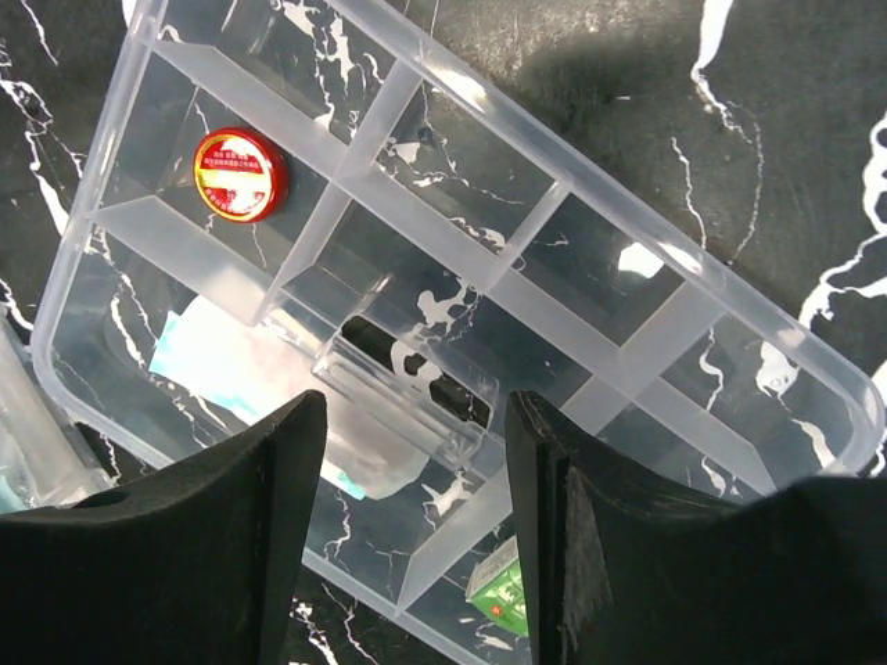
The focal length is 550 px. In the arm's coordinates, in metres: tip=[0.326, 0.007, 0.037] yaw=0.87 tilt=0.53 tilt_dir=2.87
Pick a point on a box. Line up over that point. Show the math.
Box: at (430, 280)
Going straight down, the gripper lands at: (435, 359)
Error right in the image ≈ -0.002 m
Error up in the image ≈ 0.026 m
Image right, in the arm's axes = (cos(yaw), sin(yaw)) = (cos(0.87), sin(0.87)) = (0.645, 0.764)
Image up, in the arm's axes = (-sin(yaw), cos(yaw)) = (-0.764, 0.645)
Move = error right × image right + error up × image up = -0.002 × (0.645, 0.764) + 0.026 × (-0.764, 0.645) = (-0.021, 0.015) m
Goal = tip + move = (0.326, 0.007) + (-0.021, 0.015) = (0.305, 0.022) m
Length of the move = √((-0.021)² + 0.015²) = 0.026 m
Lined up before the move (within 0.02 m)? 0.026 ≥ 0.02, so no
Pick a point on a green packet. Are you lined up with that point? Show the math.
Green packet: at (494, 592)
Going straight down, the gripper lands at: (435, 359)
Error right in the image ≈ 0.025 m
Error up in the image ≈ -0.074 m
Image right, in the arm's axes = (cos(yaw), sin(yaw)) = (cos(0.87), sin(0.87)) = (0.645, 0.764)
Image up, in the arm's axes = (-sin(yaw), cos(yaw)) = (-0.764, 0.645)
Move = error right × image right + error up × image up = 0.025 × (0.645, 0.764) + (-0.074) × (-0.764, 0.645) = (0.073, -0.029) m
Goal = tip + move = (0.326, 0.007) + (0.073, -0.029) = (0.399, -0.022) m
Length of the move = √(0.073² + (-0.029)²) = 0.079 m
Lined up (within 0.02 m)? 0.079 ≥ 0.02, so no
